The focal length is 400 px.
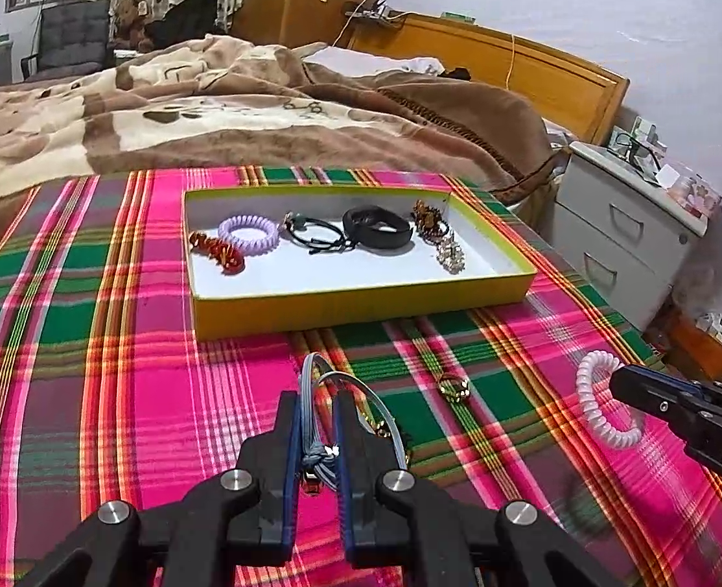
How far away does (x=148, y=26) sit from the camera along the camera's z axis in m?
1.64

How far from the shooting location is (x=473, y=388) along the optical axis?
9.80 inches

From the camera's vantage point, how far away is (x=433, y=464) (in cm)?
19.8

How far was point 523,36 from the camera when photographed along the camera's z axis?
1.25 metres

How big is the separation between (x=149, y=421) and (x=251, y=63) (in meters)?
1.29

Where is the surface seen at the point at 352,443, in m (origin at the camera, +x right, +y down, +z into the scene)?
(-0.001, 0.036, 0.091)

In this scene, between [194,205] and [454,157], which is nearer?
[194,205]

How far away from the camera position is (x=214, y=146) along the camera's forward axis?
631 millimetres

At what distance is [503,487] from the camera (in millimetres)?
194

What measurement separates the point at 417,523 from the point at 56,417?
195mm

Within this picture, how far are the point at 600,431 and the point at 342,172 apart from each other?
415mm

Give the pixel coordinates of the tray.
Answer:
(363,309)

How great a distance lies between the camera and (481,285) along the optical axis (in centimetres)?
30.1

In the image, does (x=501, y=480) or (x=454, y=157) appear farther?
(x=454, y=157)

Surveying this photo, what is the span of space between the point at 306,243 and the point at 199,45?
1.31m

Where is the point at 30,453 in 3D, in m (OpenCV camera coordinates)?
(-0.163, 0.081, 0.136)

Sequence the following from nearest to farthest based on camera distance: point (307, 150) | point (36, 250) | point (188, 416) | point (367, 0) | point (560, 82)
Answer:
point (188, 416) → point (36, 250) → point (307, 150) → point (560, 82) → point (367, 0)

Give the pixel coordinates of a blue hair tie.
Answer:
[325,396]

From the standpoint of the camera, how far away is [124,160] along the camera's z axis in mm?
531
